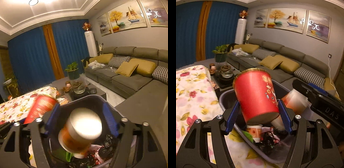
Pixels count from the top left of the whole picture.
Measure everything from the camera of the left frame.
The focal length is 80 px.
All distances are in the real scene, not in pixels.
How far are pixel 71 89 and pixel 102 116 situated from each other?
880 millimetres

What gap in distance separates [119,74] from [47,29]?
9.755 ft

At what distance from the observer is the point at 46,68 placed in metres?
2.768

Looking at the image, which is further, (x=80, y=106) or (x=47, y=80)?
(x=47, y=80)

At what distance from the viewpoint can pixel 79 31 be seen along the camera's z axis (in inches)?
109.55

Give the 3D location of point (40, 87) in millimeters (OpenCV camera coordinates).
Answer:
(-1714, 134, 2845)

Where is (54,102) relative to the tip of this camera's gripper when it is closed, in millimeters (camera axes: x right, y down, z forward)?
(-56, 0, 26)

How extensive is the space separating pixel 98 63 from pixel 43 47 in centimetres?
212.5

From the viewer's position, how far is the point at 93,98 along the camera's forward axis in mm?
284

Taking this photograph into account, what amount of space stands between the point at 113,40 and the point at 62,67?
6.868 feet

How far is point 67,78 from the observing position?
1.839m

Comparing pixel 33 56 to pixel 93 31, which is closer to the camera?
pixel 33 56

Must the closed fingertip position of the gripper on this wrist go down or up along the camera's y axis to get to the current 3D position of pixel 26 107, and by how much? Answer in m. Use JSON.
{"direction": "down", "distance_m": 0.110}

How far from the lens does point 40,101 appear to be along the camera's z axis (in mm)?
138

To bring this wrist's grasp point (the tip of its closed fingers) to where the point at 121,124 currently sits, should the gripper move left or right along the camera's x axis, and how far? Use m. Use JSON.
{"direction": "right", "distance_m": 0.043}

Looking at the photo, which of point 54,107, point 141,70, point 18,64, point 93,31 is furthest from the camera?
point 93,31

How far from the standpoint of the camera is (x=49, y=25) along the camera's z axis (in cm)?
227.3

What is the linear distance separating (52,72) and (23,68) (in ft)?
4.016

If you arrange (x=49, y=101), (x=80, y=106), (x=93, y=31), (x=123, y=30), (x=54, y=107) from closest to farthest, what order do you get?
(x=54, y=107)
(x=49, y=101)
(x=80, y=106)
(x=123, y=30)
(x=93, y=31)

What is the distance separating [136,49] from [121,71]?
72.6 cm

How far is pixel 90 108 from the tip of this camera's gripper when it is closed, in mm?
176

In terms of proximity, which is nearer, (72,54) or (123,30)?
(123,30)

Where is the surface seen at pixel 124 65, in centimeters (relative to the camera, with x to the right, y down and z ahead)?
(83.1, -38.8, 144.8)

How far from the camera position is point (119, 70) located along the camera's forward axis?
148.4 centimetres

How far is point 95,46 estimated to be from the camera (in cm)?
292.1

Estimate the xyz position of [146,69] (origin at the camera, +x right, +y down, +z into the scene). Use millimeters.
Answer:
(1101, -264, 1075)

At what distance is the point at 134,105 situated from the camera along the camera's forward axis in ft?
2.138
